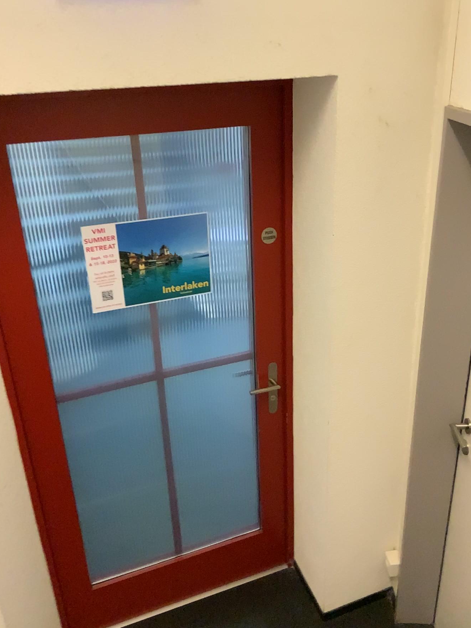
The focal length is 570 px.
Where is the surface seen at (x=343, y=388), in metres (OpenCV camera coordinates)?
(0.38, 0.26, 1.98)

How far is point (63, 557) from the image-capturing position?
2.20m

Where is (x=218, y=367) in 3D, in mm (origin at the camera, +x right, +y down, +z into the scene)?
(-66, 208, 2200)

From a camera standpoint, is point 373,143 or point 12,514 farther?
point 12,514

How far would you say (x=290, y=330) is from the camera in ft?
7.06

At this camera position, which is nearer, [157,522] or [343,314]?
[343,314]

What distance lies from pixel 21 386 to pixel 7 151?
0.75 m

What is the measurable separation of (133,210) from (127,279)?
24cm

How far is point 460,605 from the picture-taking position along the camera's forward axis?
6.50 ft

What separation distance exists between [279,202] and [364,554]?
4.87 ft

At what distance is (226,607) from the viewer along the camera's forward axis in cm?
248

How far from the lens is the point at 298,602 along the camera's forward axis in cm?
249

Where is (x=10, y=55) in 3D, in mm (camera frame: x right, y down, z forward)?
(-498, -571, 1243)

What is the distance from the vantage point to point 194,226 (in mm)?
1909

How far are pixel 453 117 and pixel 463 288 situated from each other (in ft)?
1.69

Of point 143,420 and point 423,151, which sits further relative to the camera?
point 143,420

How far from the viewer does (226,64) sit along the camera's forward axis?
1419 mm

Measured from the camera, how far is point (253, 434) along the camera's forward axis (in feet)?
7.77

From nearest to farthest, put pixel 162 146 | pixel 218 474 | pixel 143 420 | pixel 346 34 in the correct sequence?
pixel 346 34
pixel 162 146
pixel 143 420
pixel 218 474

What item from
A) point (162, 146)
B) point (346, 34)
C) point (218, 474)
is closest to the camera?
point (346, 34)

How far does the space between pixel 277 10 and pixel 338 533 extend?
1.85m

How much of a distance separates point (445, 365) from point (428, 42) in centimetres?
99

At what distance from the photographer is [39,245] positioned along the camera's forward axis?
68.4 inches
